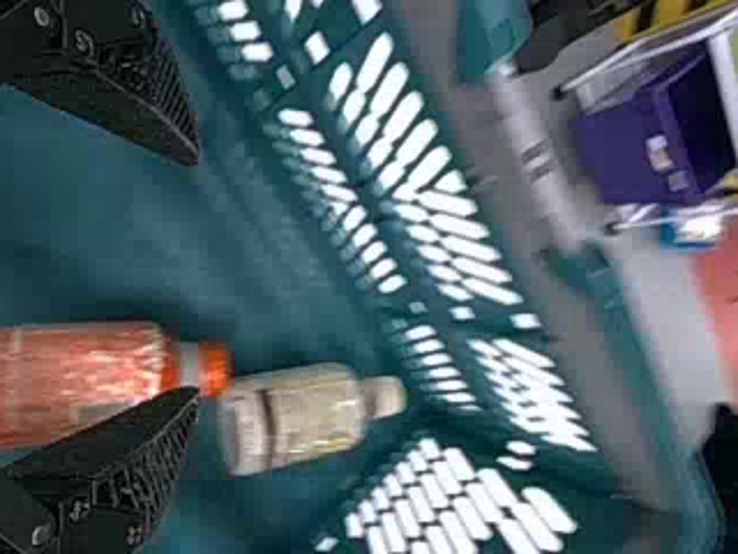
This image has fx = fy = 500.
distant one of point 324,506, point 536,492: point 324,506
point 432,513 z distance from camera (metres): 0.347
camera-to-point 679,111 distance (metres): 1.412
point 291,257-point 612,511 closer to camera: point 612,511
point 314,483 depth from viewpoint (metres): 0.411
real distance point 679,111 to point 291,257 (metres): 1.485
